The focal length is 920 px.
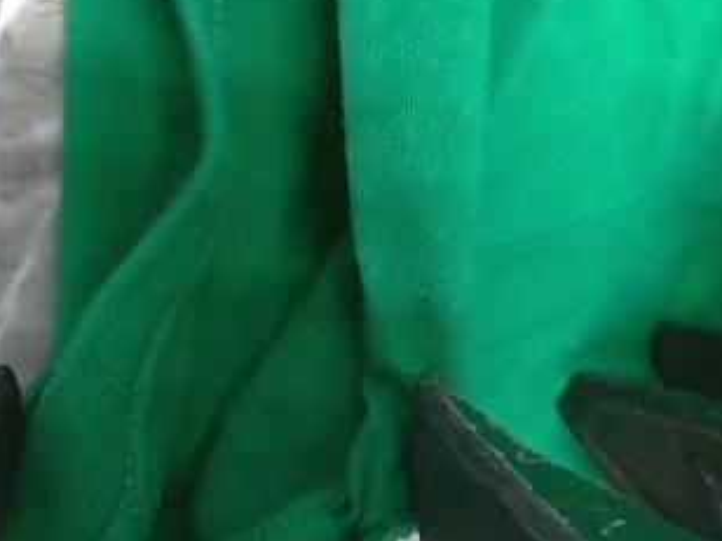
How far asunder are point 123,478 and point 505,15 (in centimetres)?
11.9

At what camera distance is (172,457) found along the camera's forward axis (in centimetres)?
16.7

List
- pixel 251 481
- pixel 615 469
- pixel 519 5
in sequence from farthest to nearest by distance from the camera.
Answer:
pixel 615 469 → pixel 519 5 → pixel 251 481

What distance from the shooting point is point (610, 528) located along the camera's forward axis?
0.090 m

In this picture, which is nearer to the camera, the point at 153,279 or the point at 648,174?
the point at 153,279

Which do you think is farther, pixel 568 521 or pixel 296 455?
pixel 296 455

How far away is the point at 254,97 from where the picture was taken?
164 millimetres

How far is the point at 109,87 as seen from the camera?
0.500ft

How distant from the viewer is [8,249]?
15.1 cm

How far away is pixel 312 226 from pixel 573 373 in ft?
0.284

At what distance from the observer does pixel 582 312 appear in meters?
0.226

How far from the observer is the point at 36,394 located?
15.3 cm

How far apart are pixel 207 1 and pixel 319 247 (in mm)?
50

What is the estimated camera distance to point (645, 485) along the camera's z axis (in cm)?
20.9

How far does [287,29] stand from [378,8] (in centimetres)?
1.8

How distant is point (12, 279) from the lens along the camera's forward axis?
0.152 m

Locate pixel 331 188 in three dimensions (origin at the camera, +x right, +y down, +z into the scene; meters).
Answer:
(-0.006, -0.015, 0.174)

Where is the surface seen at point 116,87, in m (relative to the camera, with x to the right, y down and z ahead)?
(-0.042, -0.031, 0.153)

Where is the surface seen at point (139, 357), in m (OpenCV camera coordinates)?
(-0.038, 0.015, 0.153)

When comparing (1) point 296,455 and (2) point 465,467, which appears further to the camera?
(1) point 296,455

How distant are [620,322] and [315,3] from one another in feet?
0.382

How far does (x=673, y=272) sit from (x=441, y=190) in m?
0.099

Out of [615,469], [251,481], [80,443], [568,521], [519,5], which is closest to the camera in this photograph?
[568,521]
